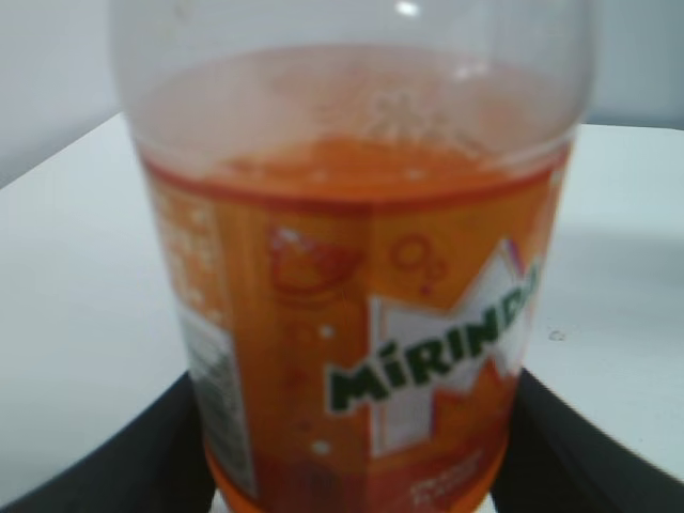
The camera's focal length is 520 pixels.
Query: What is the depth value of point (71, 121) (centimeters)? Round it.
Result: 52 cm
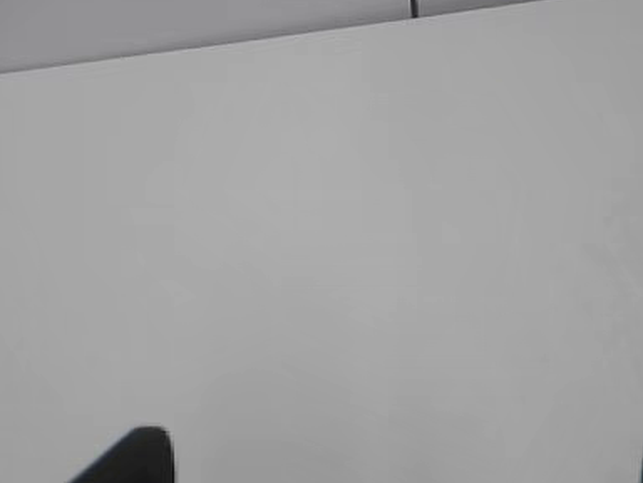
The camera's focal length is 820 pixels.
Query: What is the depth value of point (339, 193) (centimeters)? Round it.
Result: 57 cm
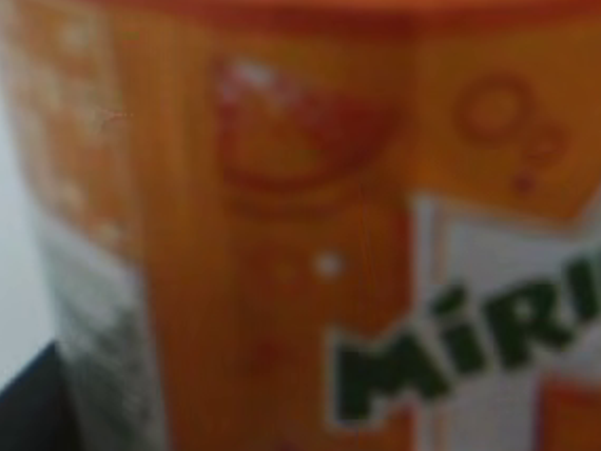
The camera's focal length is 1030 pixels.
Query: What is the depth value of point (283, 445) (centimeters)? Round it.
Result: 8 cm
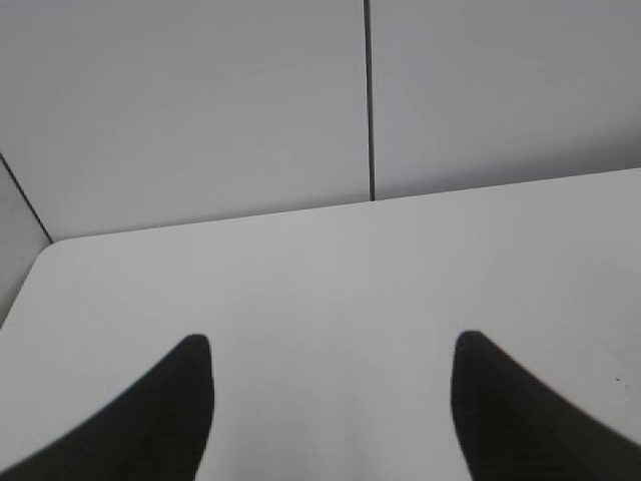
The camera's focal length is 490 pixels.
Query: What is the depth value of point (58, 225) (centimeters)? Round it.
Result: 57 cm
